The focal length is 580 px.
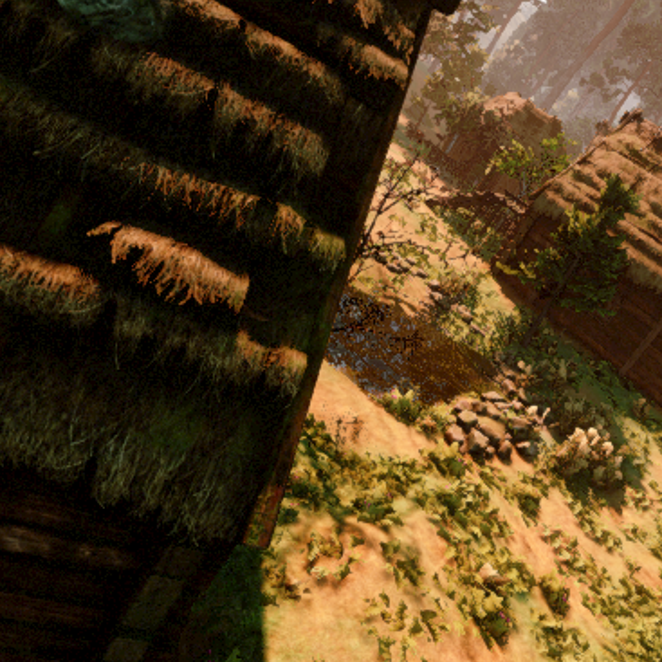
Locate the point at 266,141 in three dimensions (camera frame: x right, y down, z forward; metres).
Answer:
(-0.57, -1.70, 5.06)

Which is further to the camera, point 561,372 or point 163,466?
point 561,372

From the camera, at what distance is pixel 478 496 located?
11.6 meters

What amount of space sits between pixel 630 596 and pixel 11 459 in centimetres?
1092

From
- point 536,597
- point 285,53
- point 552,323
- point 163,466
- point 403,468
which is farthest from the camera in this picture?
point 552,323

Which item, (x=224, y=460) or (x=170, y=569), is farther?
(x=170, y=569)

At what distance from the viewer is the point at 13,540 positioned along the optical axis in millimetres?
5243

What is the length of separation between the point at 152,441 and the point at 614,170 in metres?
20.3

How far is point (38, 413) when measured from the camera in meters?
4.17

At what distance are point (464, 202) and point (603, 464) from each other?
1407 centimetres

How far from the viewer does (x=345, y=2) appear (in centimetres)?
540

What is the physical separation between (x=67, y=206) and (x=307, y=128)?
199cm

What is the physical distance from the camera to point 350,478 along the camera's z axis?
10776 mm

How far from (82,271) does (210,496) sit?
184cm

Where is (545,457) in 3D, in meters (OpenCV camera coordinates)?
(5.41, 3.09, 14.49)

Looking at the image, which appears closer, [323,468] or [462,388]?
[323,468]

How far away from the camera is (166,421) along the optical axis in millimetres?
4464

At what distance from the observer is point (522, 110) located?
34353 mm

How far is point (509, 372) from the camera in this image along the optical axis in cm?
1721

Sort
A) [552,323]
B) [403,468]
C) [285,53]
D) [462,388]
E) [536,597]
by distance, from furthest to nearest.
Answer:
1. [552,323]
2. [462,388]
3. [403,468]
4. [536,597]
5. [285,53]

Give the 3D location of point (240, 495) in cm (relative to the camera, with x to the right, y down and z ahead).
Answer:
(-61, 114, 460)

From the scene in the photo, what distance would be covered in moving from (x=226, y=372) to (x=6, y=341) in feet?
4.57

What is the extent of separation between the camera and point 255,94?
195 inches
